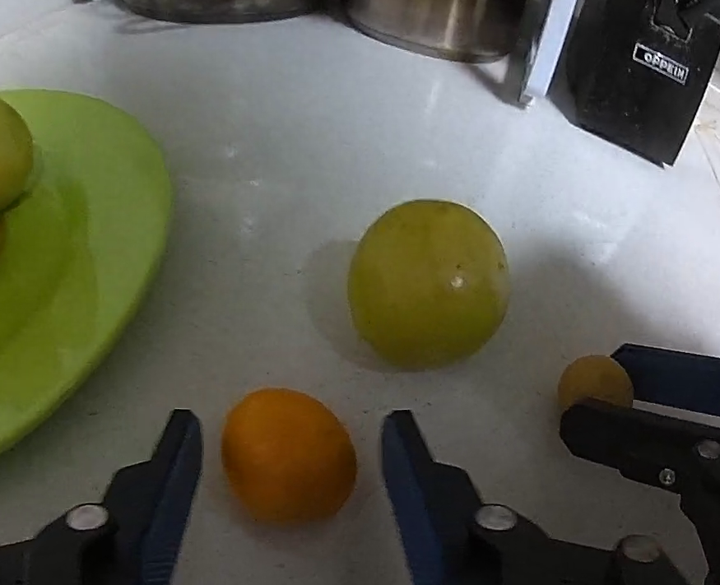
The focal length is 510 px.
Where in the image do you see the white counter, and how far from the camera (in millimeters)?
(297, 131), 246 millimeters

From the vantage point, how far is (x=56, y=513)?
0.108 metres

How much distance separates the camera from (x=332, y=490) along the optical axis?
11.3 centimetres

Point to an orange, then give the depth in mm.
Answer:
[289,456], 109 mm

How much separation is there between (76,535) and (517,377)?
14.5cm

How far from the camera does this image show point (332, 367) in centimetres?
15.8

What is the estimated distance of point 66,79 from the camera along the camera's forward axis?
0.257 meters

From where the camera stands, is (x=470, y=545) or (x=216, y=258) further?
(x=216, y=258)

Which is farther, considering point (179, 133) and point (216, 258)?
point (179, 133)

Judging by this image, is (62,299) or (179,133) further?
(179,133)

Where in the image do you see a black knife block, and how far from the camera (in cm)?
[659,16], 25.2 cm

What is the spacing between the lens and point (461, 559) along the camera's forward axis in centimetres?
7.3

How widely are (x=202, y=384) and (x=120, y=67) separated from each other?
23.8 centimetres

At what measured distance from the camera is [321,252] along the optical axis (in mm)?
191

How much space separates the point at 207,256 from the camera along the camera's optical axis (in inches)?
7.03

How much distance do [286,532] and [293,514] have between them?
16 mm

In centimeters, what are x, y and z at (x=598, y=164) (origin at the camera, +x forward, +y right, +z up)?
(29.0, 15.4, 8.0)

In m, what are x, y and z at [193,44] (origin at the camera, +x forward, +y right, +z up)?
(0.307, -0.110, 0.173)

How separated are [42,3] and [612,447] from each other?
49.5 centimetres

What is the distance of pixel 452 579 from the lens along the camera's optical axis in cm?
6.9
